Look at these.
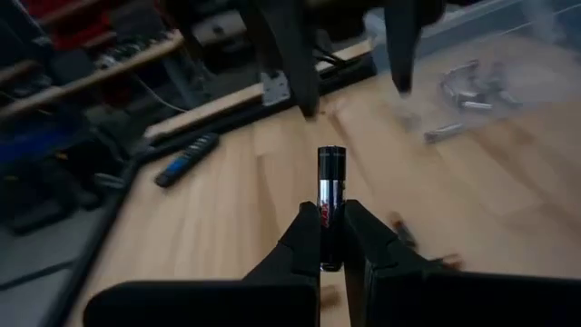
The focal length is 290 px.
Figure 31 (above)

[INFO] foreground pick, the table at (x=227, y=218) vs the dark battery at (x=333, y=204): the dark battery
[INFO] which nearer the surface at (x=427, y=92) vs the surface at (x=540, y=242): the surface at (x=540, y=242)
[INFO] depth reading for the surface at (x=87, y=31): 2862 mm
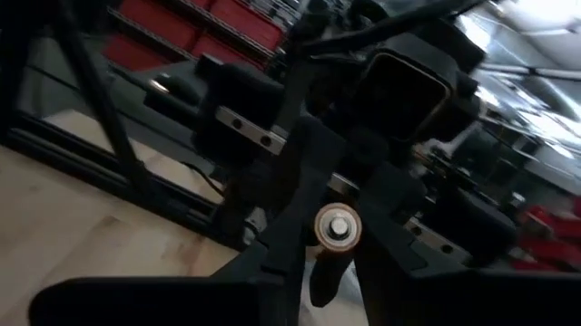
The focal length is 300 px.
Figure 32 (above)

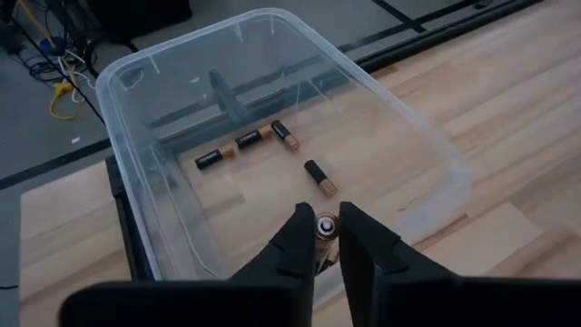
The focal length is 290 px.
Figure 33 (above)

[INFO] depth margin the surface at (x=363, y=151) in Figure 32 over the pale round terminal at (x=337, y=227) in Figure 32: 80 mm
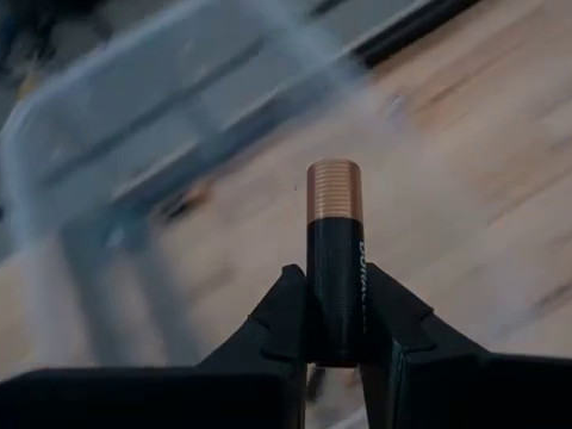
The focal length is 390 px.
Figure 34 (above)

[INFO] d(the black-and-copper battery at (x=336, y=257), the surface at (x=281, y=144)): 281 mm
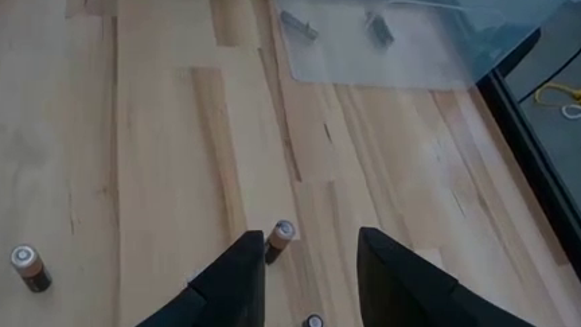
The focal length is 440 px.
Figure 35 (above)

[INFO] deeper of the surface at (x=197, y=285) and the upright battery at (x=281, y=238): the upright battery at (x=281, y=238)
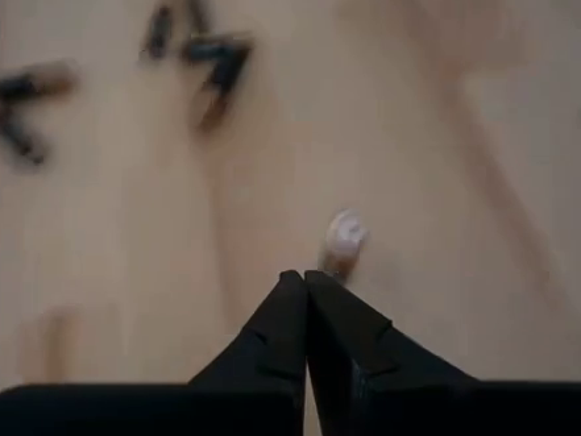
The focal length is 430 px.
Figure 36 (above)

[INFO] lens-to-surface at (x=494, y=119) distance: 222 mm
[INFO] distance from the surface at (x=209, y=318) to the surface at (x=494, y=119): 171 mm
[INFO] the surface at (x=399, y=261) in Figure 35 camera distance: 86 mm
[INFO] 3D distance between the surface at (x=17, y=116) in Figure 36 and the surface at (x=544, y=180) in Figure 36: 275 mm
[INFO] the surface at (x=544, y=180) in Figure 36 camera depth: 207 mm
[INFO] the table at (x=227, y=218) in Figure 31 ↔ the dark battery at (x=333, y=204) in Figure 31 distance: 311 mm
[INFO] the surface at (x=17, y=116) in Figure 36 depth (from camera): 227 mm
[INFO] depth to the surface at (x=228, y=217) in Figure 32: 475 mm
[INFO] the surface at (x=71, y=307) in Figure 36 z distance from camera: 183 mm
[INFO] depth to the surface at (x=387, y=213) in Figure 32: 148 mm
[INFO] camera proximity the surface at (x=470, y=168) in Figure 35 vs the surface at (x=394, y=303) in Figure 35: the surface at (x=394, y=303) in Figure 35
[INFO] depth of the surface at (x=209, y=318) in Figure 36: 181 mm
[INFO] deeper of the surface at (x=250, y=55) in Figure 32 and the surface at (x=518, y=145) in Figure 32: the surface at (x=518, y=145) in Figure 32
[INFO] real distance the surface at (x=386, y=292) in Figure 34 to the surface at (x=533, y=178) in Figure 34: 273 mm
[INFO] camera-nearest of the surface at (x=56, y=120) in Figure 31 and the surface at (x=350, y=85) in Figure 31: the surface at (x=350, y=85) in Figure 31
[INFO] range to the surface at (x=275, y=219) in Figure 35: 341 mm
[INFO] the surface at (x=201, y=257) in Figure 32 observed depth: 438 mm
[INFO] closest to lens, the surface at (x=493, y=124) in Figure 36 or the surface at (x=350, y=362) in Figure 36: the surface at (x=350, y=362) in Figure 36
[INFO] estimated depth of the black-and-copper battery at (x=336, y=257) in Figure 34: 87 mm
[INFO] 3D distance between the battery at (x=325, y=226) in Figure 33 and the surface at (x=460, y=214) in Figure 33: 280 mm
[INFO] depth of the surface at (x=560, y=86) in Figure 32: 4002 mm
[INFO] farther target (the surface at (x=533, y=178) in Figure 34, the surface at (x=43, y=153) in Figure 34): the surface at (x=533, y=178) in Figure 34
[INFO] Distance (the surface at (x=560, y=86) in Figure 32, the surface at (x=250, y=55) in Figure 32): 4361 mm
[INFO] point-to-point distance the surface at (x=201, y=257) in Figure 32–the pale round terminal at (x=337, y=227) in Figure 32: 397 mm
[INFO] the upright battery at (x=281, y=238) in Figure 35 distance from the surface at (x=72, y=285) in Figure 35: 139 mm
